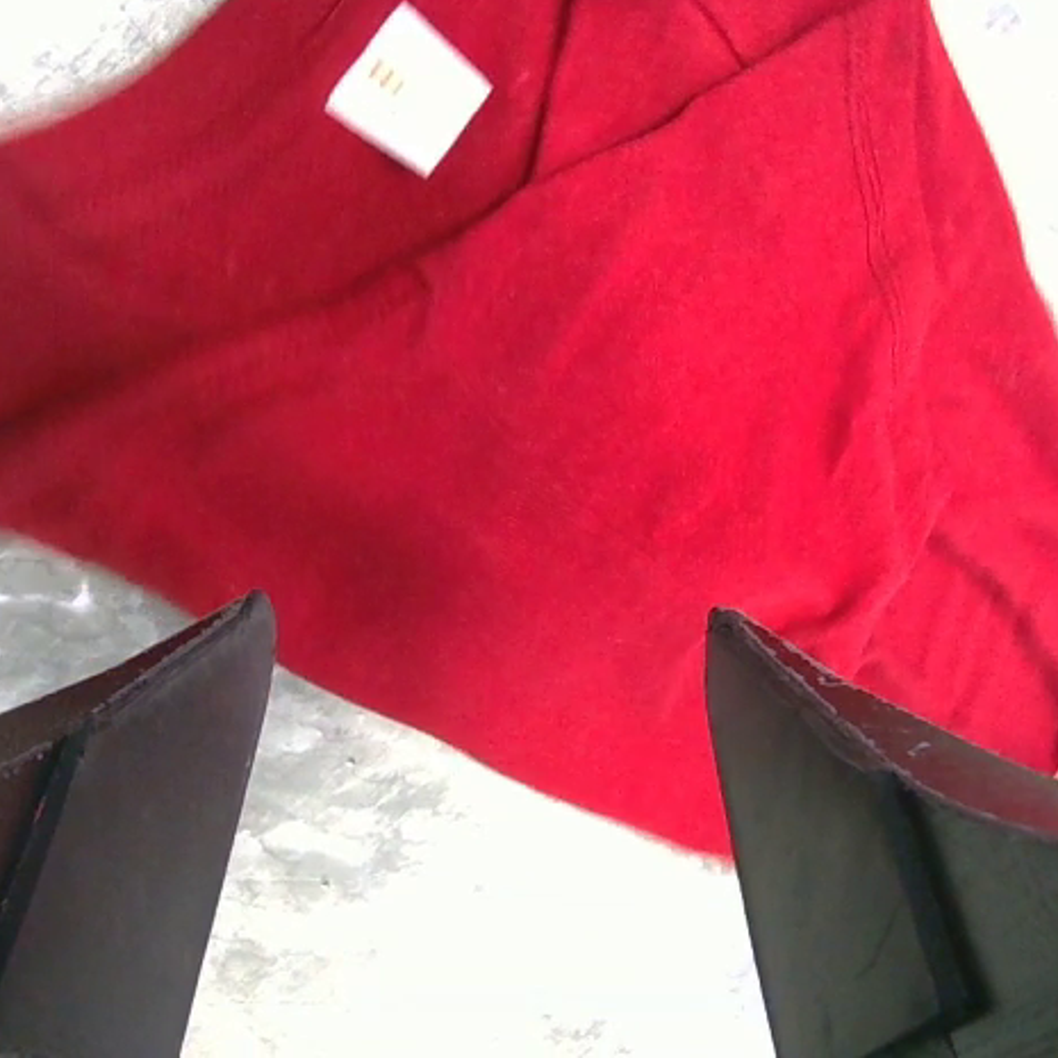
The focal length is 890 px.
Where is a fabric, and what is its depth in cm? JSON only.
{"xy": [699, 340], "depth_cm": 27.0}
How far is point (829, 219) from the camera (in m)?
0.278
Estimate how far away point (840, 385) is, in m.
0.310
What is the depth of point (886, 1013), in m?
0.076
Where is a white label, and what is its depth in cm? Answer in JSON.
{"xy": [412, 92], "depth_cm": 19.5}
